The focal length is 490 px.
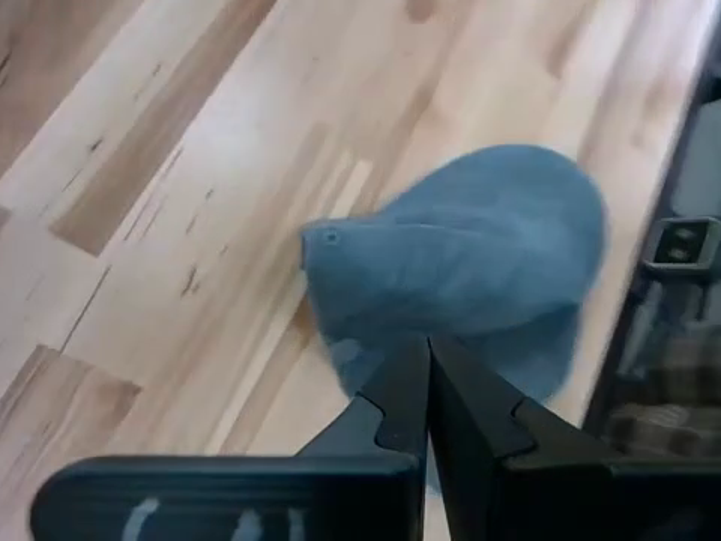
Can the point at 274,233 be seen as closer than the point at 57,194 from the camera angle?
No

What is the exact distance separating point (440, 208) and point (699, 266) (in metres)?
0.225

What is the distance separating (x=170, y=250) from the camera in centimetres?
22.7

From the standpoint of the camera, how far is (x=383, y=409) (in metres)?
0.069

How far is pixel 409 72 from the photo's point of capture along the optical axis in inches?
11.41

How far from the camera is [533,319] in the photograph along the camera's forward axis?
0.236 m

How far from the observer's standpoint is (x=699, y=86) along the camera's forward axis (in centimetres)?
43.7

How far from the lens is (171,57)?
231 mm

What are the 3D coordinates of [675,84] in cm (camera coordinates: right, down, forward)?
(28.3, -16.7, 41.9)

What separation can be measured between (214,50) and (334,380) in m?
0.176

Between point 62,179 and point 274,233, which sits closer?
point 62,179

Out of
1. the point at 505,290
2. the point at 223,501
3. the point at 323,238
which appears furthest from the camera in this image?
the point at 505,290

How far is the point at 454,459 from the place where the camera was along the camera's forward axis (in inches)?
3.06

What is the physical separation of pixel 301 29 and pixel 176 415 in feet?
0.668

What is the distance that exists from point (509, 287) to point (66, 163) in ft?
0.652

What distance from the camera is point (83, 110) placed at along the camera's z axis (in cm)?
21.4

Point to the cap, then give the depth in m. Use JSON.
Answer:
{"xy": [467, 247], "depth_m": 0.212}

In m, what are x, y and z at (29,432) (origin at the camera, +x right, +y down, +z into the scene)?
(-0.133, 0.065, 0.201)
